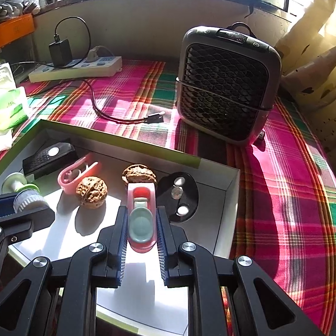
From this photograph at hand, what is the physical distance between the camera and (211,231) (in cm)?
15.4

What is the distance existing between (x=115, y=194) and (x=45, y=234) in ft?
0.26

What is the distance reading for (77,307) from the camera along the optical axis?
4.2 cm

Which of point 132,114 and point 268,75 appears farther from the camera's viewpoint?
point 132,114

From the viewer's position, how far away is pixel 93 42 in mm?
430

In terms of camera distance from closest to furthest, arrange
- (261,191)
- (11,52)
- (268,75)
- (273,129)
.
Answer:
(268,75), (261,191), (273,129), (11,52)

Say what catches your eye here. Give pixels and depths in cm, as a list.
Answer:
- pink clip (141, 219): 10.3 cm

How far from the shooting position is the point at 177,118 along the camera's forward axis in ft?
0.83

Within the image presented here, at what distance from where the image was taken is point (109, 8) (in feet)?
1.16

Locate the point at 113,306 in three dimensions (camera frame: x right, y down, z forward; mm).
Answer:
(-37, 108, 107)

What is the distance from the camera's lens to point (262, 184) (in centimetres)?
19.3

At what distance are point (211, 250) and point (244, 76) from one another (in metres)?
0.17

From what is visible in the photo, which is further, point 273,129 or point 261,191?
point 273,129

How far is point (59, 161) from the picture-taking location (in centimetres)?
17.1

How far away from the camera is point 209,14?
13.40 inches

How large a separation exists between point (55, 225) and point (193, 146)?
174 mm

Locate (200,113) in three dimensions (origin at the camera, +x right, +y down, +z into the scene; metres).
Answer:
(0.040, -0.065, 0.210)

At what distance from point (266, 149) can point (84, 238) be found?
24.8cm
